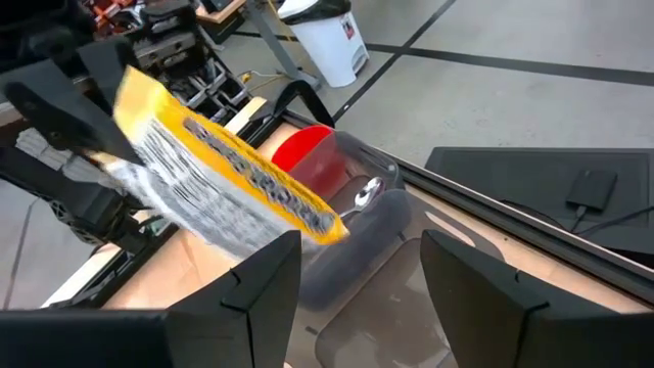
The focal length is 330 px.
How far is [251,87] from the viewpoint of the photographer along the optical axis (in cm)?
298.6

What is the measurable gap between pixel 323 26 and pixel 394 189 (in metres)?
1.90

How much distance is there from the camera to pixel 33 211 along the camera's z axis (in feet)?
12.06

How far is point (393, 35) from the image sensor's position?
2.39 m

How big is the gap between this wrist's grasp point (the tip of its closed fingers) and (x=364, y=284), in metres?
0.28

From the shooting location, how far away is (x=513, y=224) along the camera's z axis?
31.7cm

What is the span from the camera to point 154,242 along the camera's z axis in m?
0.62

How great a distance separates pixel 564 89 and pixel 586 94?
8.7 cm

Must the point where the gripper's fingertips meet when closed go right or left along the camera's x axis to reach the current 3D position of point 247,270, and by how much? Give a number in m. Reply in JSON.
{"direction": "left", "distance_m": 0.029}

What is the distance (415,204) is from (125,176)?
24.1cm

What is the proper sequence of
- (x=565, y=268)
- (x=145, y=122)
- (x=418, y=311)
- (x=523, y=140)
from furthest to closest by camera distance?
1. (x=523, y=140)
2. (x=418, y=311)
3. (x=565, y=268)
4. (x=145, y=122)

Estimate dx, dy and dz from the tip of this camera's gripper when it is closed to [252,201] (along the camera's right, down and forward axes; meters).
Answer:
(-0.051, -0.010, 0.066)

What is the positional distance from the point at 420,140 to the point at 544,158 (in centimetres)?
90.6

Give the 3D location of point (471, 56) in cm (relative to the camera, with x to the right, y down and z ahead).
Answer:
(79.4, -71.8, 182.1)

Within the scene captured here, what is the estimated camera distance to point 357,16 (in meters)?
2.88

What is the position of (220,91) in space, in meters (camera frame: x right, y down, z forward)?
(-0.713, -0.622, 2.164)

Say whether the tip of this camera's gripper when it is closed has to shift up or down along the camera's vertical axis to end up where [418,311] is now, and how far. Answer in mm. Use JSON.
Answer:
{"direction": "down", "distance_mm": 107}

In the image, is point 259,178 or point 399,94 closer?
point 259,178

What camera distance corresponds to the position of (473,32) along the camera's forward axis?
194.7 centimetres

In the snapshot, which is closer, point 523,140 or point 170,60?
point 170,60

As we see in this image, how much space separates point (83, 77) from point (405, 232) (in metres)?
0.32

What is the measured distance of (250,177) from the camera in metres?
0.17

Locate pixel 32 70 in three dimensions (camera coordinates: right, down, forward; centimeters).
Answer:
(-16.6, -6.5, 18.3)

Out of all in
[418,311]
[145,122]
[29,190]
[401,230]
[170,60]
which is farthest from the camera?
[29,190]

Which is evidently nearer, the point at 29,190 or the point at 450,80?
the point at 29,190

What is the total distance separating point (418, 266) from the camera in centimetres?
35.5

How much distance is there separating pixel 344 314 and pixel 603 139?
1.33 meters
